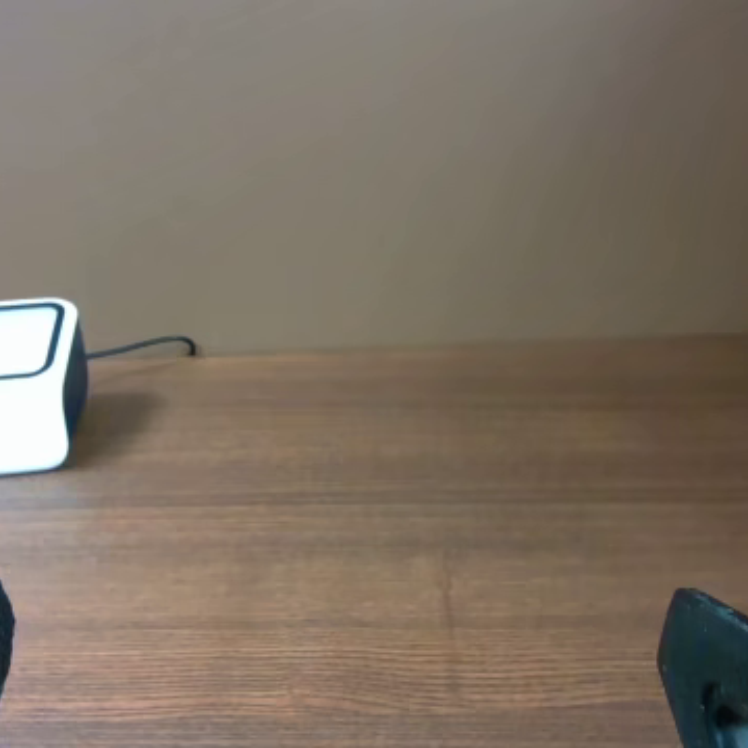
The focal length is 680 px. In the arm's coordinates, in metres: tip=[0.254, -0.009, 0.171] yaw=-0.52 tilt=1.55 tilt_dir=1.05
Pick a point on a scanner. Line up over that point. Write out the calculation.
Scanner: pixel (7, 389)
Going straight down, the gripper lands: below the image
Error right in the image ~ -0.227 m
Error up in the image ~ 0.328 m
Image right, in the arm's axes = (cos(yaw), sin(yaw)) = (cos(-0.52), sin(-0.52)) = (0.868, -0.497)
Image up, in the arm's axes = (-sin(yaw), cos(yaw)) = (0.497, 0.868)
Move = error right * image right + error up * image up = -0.227 * (0.868, -0.497) + 0.328 * (0.497, 0.868) = (-0.034, 0.398) m
New position = tip + move = (0.254, -0.009) + (-0.034, 0.398) = (0.220, 0.389) m
Distance to move = sqrt((-0.034)**2 + 0.398**2) = 0.399 m
Lined up before the move (within 0.02 m)? 0.399 >= 0.02, so no
